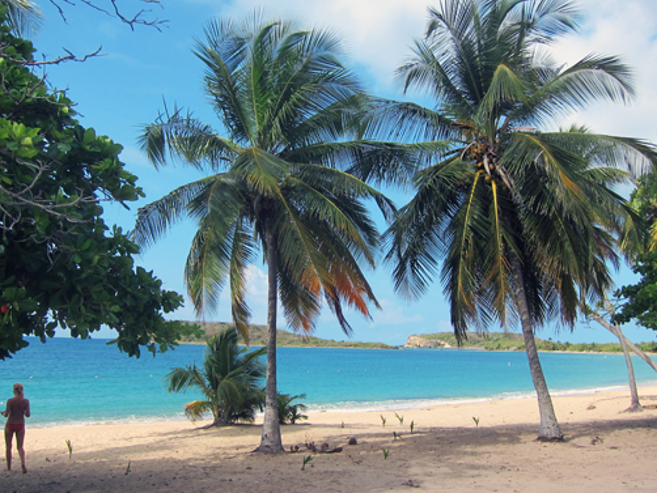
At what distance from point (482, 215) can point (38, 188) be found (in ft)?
23.9

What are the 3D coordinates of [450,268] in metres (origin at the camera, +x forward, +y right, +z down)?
(10.30, 2.32, 0.42)

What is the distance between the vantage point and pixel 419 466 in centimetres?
771

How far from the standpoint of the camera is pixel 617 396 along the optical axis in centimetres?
2255

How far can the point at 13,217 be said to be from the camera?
409 centimetres

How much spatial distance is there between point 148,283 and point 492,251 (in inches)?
240

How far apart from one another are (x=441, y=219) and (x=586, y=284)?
2726 mm

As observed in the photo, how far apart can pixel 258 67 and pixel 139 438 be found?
29.1 feet

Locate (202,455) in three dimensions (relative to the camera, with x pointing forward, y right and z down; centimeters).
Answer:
(940, -219, 363)

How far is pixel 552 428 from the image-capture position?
376 inches

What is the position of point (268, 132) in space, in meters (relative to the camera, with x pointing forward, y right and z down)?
(9.47, -1.06, -2.02)

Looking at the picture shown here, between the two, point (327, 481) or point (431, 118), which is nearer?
point (327, 481)

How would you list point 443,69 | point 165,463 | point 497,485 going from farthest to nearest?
point 443,69 → point 165,463 → point 497,485

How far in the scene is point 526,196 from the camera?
9.43 m

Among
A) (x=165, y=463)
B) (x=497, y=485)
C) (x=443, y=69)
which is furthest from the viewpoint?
(x=443, y=69)

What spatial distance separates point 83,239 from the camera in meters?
4.35

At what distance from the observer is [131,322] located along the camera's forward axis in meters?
5.00

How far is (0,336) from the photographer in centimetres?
427

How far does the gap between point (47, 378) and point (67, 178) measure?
41.6 m

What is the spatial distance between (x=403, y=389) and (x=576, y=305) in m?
29.2

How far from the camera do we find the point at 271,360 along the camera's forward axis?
933cm

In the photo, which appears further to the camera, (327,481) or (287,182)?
(287,182)

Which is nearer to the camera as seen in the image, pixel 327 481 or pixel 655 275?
pixel 327 481
